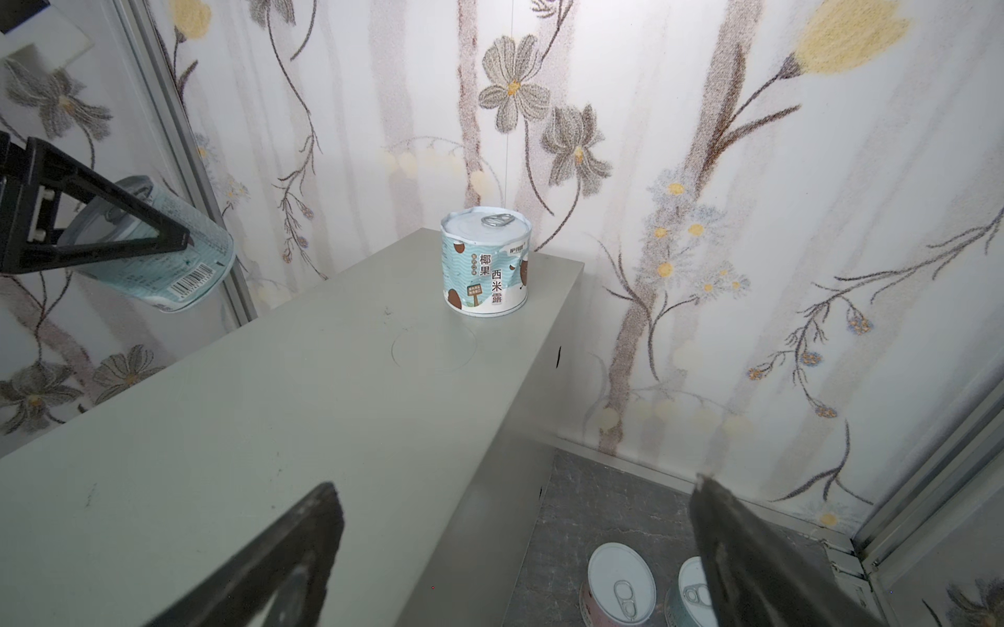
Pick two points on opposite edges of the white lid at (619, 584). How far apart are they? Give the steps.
Real size ≈ 7.0 cm
Endpoints: (597, 600), (647, 566)
Apparent size = sqrt((647 - 597)^2 + (600 - 566)^2) = 60 px
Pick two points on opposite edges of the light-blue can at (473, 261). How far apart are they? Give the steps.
Real size ≈ 6.7 cm
Endpoints: (442, 261), (527, 261)
Apparent size = 527 - 442 = 85 px
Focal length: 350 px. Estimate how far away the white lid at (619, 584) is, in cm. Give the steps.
Depth = focal length * real size / apparent size = 350 * 7.0 / 60 = 40.8 cm
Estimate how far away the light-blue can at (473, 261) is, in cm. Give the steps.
Depth = focal length * real size / apparent size = 350 * 6.7 / 85 = 27.6 cm
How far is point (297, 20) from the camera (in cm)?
48.9
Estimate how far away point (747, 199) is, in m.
0.412
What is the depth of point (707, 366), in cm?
51.4
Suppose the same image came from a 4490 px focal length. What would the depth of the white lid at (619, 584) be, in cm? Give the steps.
Depth = focal length * real size / apparent size = 4490 * 7.0 / 60 = 523.8 cm
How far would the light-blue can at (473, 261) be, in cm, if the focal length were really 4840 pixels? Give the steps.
Depth = focal length * real size / apparent size = 4840 * 6.7 / 85 = 381.5 cm
